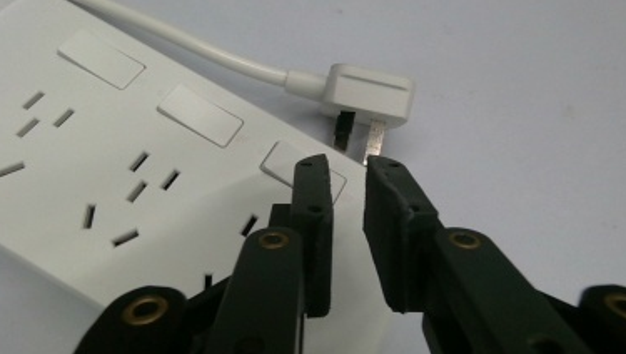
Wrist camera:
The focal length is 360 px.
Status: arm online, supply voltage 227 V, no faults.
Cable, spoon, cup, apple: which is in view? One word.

Cable

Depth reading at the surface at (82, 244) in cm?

11.3

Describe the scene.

A white power strip with several sockets and rocker switches lies on a pale, plain surface. A white plug on a white cable rests beside it near the top. The dark jaws of a gripper reach in from the bottom of the picture.

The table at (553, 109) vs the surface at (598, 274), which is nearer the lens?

surface at (598, 274)

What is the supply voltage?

The supply voltage is 227 V.

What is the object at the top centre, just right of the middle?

A white electrical plug

